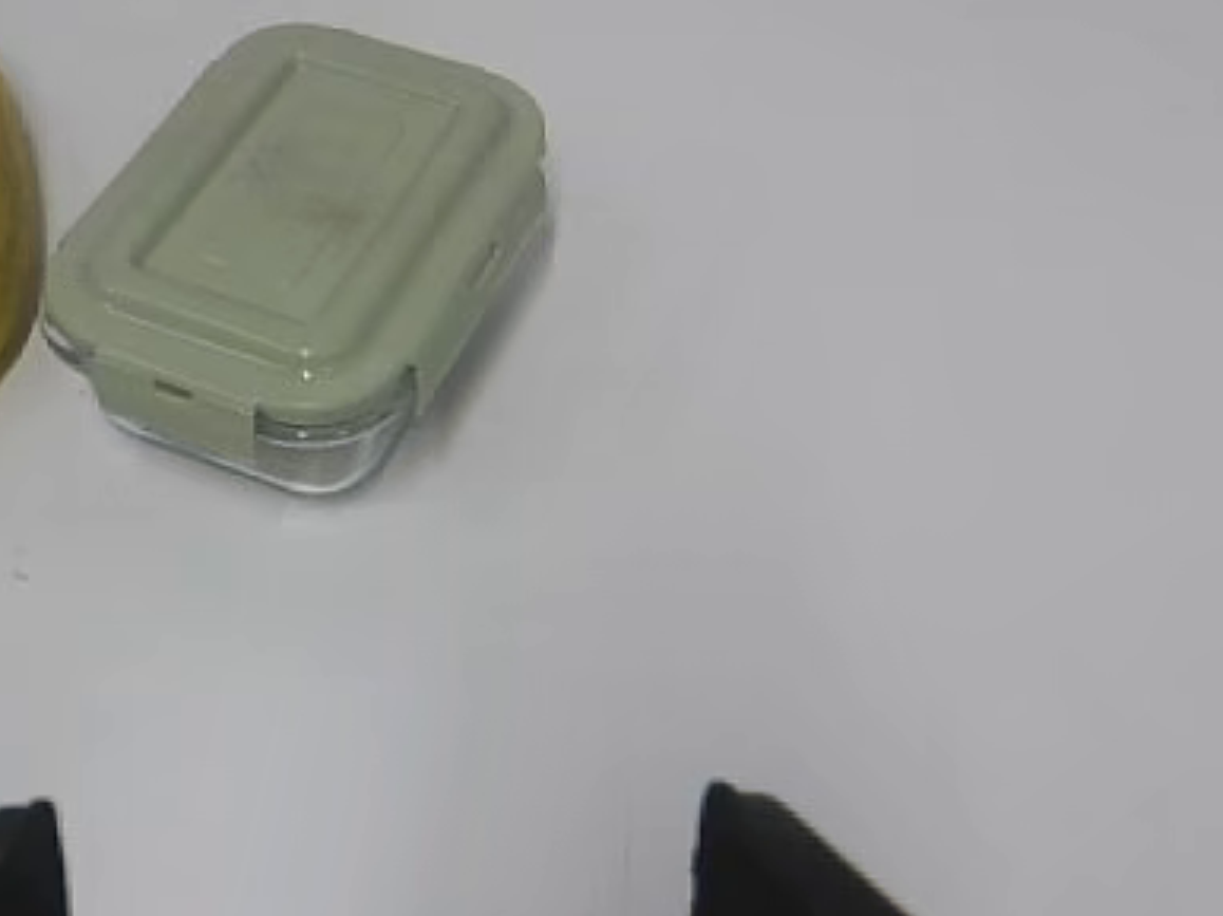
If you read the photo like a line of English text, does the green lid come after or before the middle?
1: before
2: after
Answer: 1
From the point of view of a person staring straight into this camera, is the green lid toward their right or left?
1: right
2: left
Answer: 1
